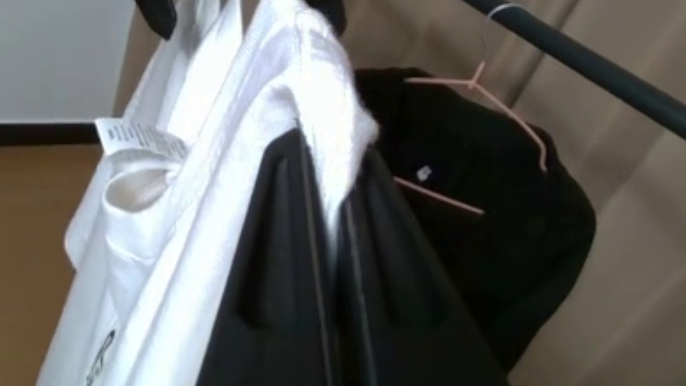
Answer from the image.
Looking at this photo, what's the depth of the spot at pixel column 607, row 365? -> 789 mm.
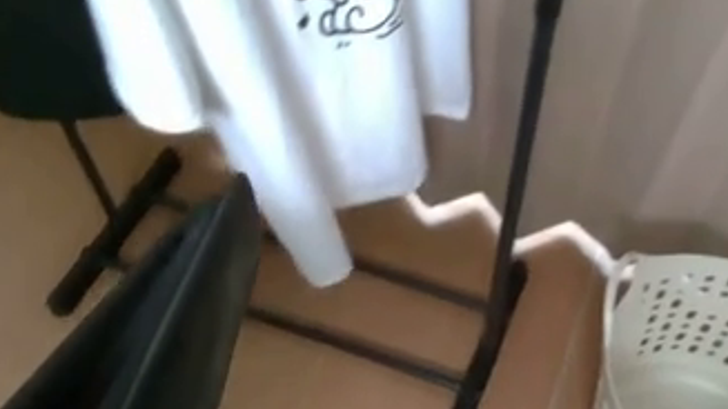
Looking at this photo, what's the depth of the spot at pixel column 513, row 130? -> 1185 mm.
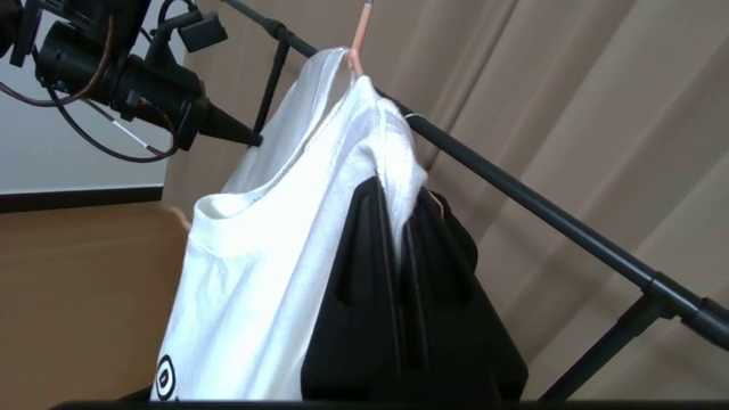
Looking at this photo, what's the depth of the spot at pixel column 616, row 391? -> 619 mm.
